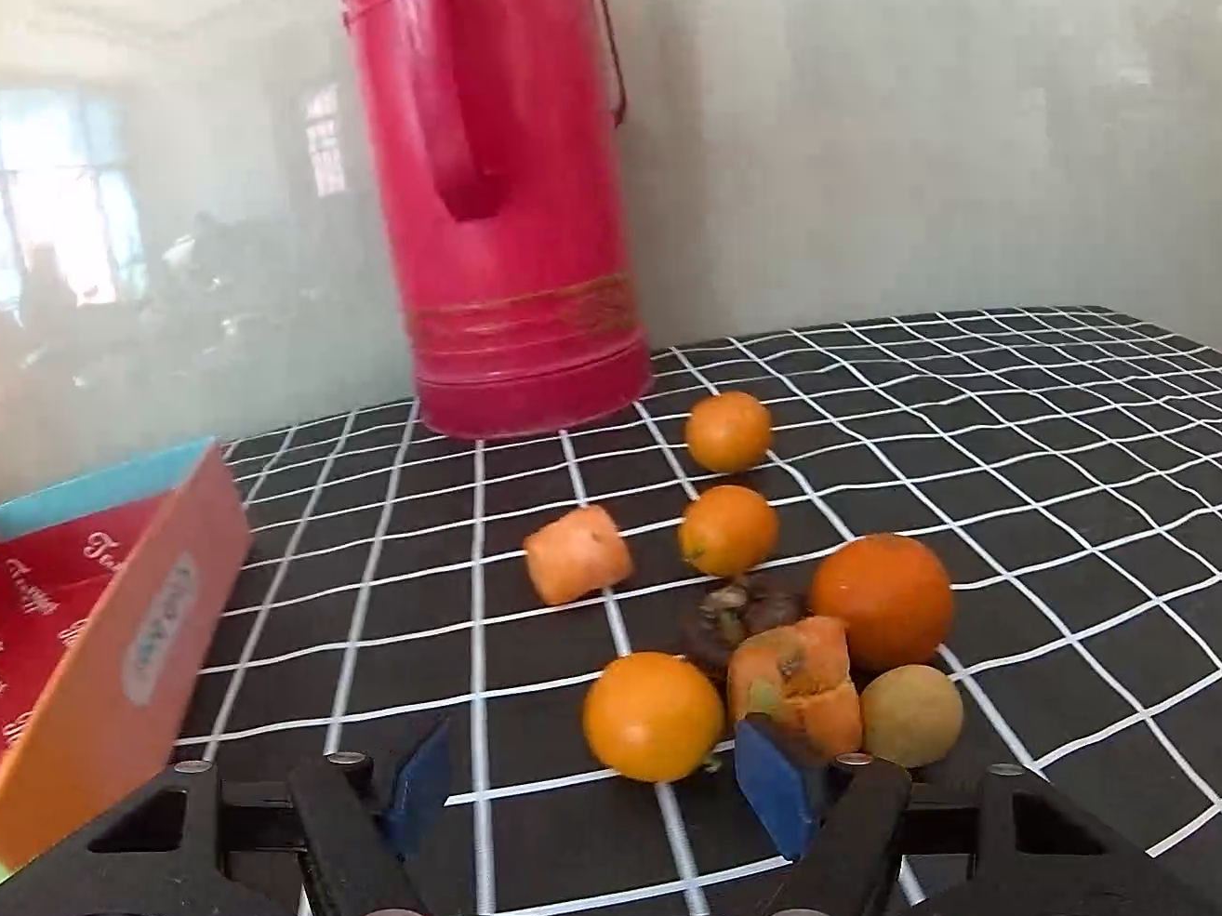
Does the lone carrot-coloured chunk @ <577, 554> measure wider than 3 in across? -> Nope
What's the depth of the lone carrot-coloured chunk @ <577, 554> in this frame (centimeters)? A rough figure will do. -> 23 cm
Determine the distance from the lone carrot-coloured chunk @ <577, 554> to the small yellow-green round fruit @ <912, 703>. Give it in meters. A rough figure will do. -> 0.12 m
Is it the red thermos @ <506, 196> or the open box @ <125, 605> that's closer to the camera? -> The open box
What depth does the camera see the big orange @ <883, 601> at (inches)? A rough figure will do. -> 7 in
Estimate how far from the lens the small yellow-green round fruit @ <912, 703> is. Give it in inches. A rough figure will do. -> 6 in
